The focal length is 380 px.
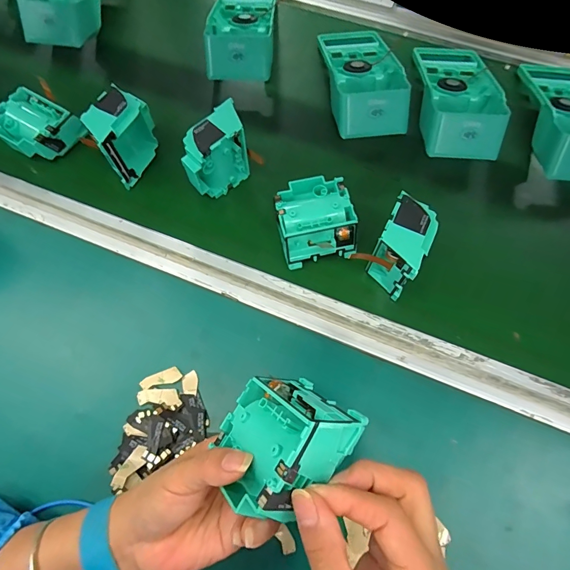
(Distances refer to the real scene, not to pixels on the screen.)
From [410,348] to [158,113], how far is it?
42.7cm

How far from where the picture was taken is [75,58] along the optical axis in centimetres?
50.7

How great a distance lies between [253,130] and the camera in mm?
458

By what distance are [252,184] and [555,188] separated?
0.345 meters

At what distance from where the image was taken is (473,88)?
0.451 m

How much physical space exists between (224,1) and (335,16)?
15.5 centimetres

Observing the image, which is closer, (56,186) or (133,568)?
(133,568)

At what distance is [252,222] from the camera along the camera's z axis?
420 mm

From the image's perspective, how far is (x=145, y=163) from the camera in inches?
17.20

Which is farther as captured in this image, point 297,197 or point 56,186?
point 56,186

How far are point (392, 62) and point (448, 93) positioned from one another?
0.254 feet

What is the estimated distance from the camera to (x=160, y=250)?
0.390 m

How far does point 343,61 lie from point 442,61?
0.125 m

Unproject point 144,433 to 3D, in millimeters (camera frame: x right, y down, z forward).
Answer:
(-122, 128, 325)

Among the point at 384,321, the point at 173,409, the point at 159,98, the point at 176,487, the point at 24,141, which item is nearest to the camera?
the point at 176,487

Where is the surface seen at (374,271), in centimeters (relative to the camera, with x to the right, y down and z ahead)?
(9.2, -1.4, 38.6)

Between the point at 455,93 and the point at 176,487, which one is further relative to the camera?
the point at 455,93

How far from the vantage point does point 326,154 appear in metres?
0.459

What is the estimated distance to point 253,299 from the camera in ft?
1.214

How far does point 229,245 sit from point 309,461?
27.3cm

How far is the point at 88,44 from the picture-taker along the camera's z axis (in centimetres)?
51.1

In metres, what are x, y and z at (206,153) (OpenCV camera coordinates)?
(-0.075, -0.124, 0.355)

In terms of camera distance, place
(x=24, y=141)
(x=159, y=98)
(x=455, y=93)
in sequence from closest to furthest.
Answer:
(x=24, y=141) → (x=455, y=93) → (x=159, y=98)
